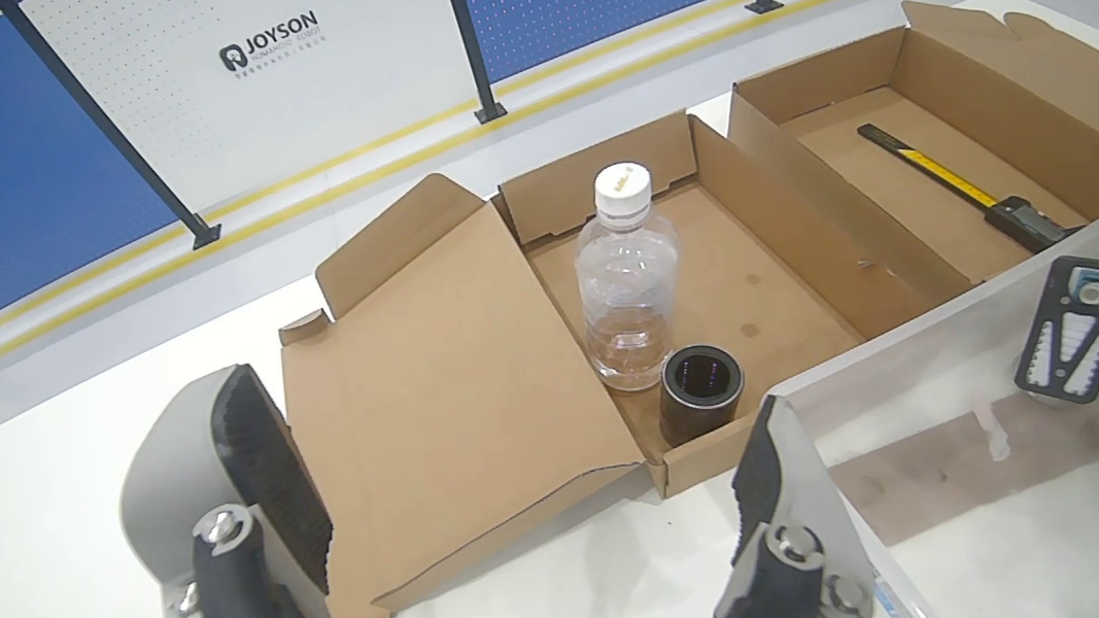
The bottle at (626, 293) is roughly 6.4 cm across.
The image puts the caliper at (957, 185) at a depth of 43.0 cm.
